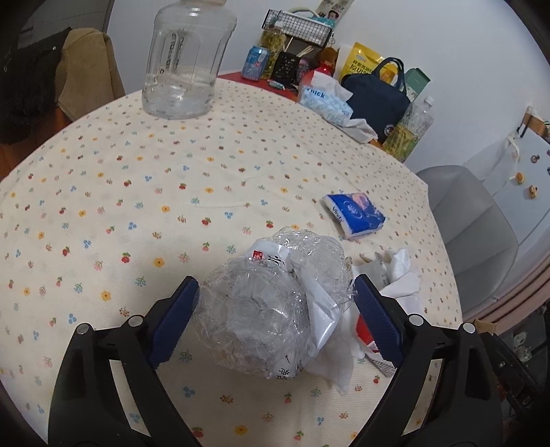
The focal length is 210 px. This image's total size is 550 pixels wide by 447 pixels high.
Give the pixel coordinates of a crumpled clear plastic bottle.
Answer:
[261,309]

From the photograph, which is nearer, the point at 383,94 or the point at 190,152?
the point at 190,152

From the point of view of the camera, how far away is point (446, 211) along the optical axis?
53.1cm

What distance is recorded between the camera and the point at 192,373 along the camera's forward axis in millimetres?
94

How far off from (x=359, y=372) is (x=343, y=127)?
0.54 metres

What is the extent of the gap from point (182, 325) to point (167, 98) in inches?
11.42

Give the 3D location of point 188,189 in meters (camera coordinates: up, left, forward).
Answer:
(0.029, 0.081, 0.185)

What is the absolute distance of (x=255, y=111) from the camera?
0.36m

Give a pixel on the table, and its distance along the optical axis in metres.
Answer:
(138, 193), 0.160 metres

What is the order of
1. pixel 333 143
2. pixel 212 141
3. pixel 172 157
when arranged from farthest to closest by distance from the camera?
pixel 333 143, pixel 212 141, pixel 172 157

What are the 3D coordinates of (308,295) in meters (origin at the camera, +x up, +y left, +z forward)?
(-0.036, -0.016, 0.096)

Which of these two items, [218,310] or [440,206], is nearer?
[218,310]

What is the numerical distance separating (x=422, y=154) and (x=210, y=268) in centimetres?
115.3

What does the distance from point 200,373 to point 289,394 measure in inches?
2.31

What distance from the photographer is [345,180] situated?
30.3cm

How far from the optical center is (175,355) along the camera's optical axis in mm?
98

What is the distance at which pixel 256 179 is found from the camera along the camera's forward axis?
230 mm

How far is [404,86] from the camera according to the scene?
0.49m

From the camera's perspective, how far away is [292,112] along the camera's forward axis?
433mm
